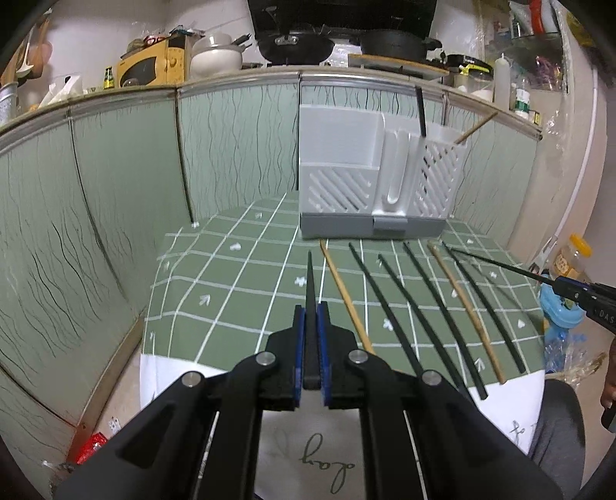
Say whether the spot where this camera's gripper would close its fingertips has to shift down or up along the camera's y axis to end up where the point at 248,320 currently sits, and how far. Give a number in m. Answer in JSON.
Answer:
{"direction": "down", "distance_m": 0.028}

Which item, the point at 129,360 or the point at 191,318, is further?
the point at 129,360

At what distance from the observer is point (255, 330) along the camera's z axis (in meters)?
0.210

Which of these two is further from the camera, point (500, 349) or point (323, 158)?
point (323, 158)

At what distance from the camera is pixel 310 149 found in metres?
0.289

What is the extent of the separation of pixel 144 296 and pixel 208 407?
2.617 feet

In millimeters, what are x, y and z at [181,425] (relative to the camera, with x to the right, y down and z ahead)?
(-34, 46, 45)

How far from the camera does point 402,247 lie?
335mm

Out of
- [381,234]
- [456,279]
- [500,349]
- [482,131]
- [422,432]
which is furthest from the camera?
[482,131]

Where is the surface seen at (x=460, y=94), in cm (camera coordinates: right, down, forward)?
(47.2, -50.1, 48.9)

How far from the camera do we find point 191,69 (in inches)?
21.96

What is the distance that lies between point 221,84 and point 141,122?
0.938ft

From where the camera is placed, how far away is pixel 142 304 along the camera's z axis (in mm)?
646

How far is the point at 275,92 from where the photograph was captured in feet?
1.956

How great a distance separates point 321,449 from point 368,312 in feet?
0.470

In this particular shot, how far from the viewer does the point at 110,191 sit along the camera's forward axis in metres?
0.460

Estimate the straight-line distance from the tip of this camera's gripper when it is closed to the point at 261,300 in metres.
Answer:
0.123

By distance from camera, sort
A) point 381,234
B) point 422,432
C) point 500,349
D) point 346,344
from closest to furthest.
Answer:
point 422,432 < point 346,344 < point 500,349 < point 381,234

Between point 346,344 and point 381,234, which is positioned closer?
point 346,344

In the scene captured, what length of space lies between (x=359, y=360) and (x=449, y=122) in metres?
0.772

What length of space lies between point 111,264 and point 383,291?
2.245 ft

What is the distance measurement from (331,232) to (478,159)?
2.147ft

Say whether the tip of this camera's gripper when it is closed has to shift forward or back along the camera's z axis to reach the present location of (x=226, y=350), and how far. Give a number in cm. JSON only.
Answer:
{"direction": "forward", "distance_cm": 5.9}

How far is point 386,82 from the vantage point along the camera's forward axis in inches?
20.90

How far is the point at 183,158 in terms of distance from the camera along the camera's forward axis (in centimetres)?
75.0

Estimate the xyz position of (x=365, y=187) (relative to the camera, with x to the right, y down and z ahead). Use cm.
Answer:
(7.6, -9.1, 30.0)

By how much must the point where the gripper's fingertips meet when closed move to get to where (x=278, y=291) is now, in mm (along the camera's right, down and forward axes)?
(-31, 4, 124)
